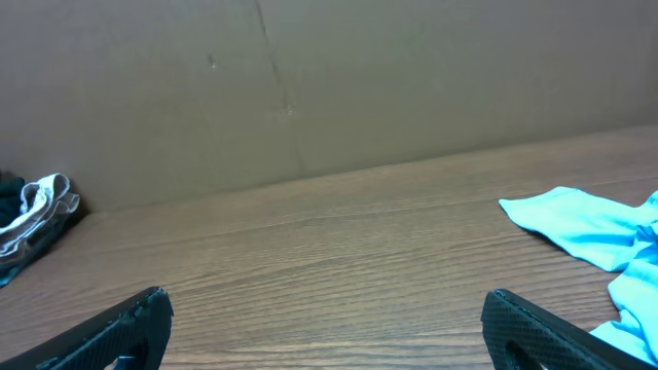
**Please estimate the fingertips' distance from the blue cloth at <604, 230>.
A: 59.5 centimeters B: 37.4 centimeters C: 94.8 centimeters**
B

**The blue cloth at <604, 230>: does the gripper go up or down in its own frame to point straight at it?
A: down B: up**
A

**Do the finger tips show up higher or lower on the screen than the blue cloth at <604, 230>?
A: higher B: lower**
B

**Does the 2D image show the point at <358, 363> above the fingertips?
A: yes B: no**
B

